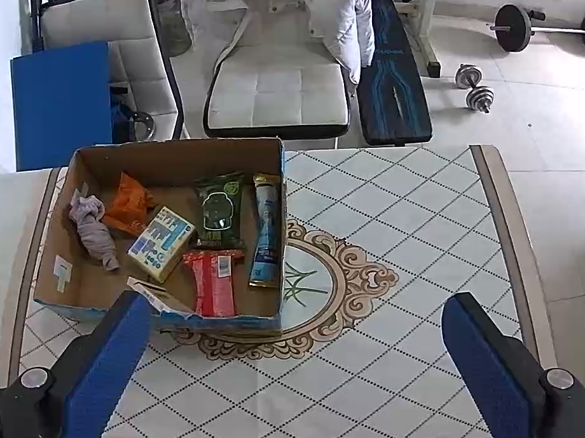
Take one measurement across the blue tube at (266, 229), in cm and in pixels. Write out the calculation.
Physical span ~ 16.6 cm
Endpoints: (264, 287), (268, 178)
Span in pixels = sqrt((268 - 264)**2 + (287 - 178)**2) = 109 px
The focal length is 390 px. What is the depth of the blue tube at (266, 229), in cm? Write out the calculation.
Depth = focal length * physical span / span in pixels = 390 * 16.6 / 109 = 59.4 cm
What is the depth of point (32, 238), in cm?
59.5
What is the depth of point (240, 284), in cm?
54.1
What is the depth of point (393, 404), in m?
0.45
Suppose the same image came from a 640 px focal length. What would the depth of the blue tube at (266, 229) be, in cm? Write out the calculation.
Depth = focal length * physical span / span in pixels = 640 * 16.6 / 109 = 97.5 cm
